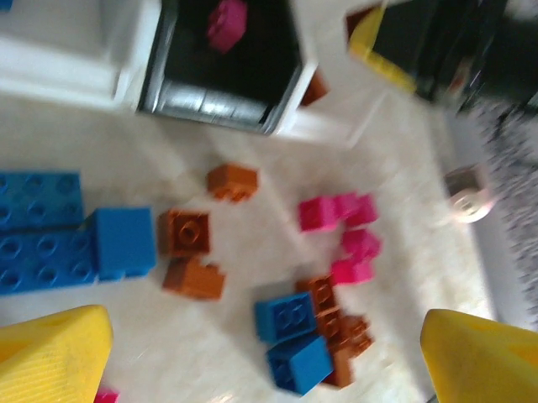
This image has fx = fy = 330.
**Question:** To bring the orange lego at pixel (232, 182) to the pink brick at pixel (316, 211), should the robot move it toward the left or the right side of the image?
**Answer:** Right.

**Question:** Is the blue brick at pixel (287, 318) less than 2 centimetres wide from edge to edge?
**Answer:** No.

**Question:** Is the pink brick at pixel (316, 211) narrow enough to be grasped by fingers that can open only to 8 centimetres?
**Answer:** Yes.

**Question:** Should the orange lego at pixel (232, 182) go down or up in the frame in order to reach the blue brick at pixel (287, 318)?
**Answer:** Down.

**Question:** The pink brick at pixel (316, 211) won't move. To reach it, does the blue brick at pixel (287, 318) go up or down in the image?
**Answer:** Up.

